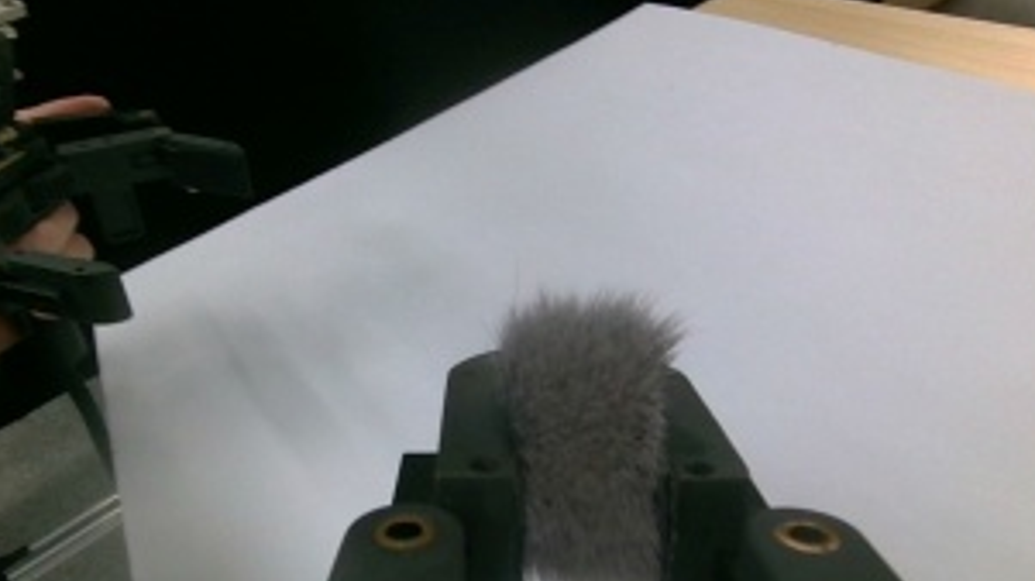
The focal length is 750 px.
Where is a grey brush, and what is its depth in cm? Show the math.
Position in the image: (593, 544)
Opposite edges: (516, 440), (663, 452)
Apparent size = √((663 - 516)² + (452 - 440)²) = 147 px
Real size ≈ 1.6 cm
Depth = focal length · real size / apparent size = 750 · 1.6 / 147 = 8.2 cm
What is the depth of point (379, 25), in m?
0.863
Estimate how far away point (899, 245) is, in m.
0.334
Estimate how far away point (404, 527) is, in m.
0.073
